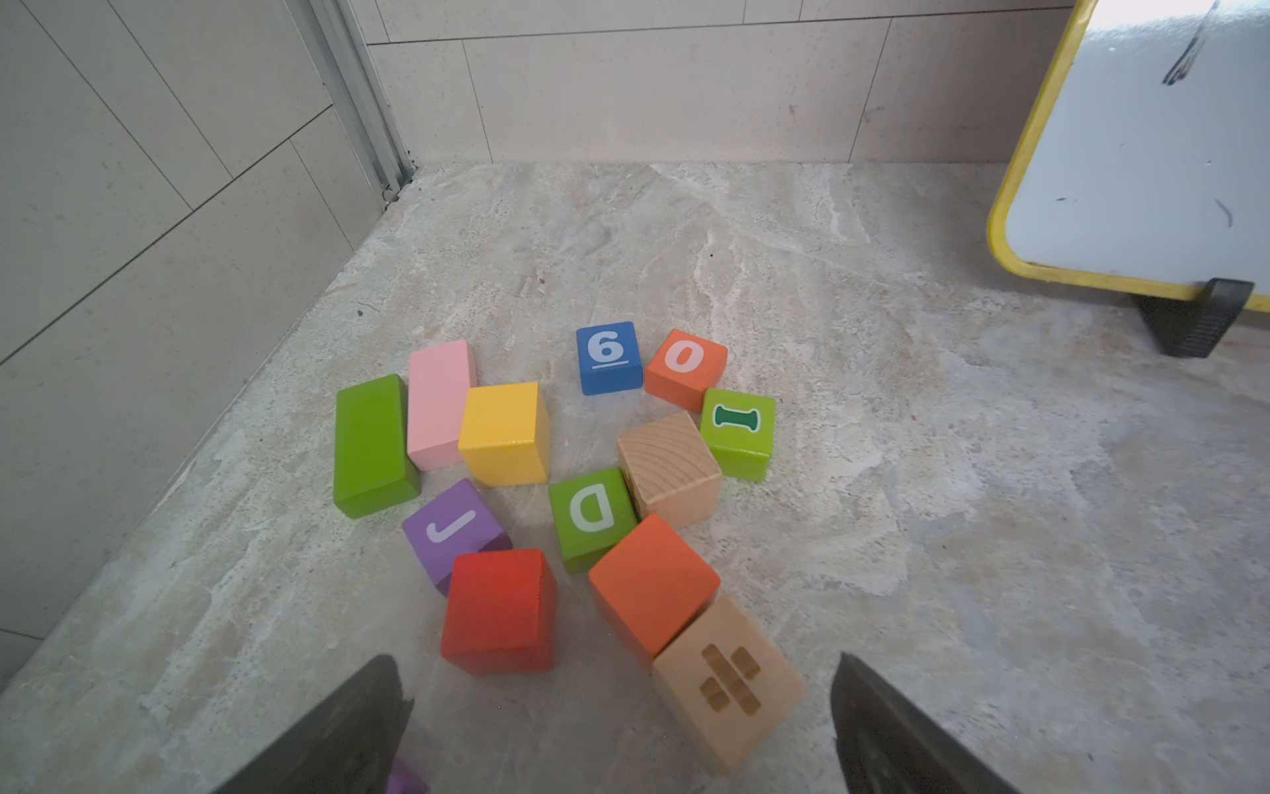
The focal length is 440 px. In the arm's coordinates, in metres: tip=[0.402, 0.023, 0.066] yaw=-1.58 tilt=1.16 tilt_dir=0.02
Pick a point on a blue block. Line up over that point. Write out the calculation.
Blue block: pixel (610, 368)
Going straight down, the gripper lands at: (633, 709)
Gap right in the image ≈ -0.007 m
Gap up in the image ≈ 0.123 m
Image right, in the arm's axes = (cos(yaw), sin(yaw)) = (cos(-1.58), sin(-1.58)) = (-0.009, -1.000)
Image up, in the arm's axes = (-sin(yaw), cos(yaw)) = (1.000, -0.009)
Move = gap right × image right + gap up × image up = -0.007 × (-0.009, -1.000) + 0.123 × (1.000, -0.009) = (0.123, 0.006) m
Target = tip + move = (0.402, 0.023) + (0.123, 0.006) = (0.525, 0.029) m
Distance to move = √(0.123² + 0.006²) = 0.123 m
Lined up to begin with (within 0.02 m)? 0.123 ≥ 0.02, so no
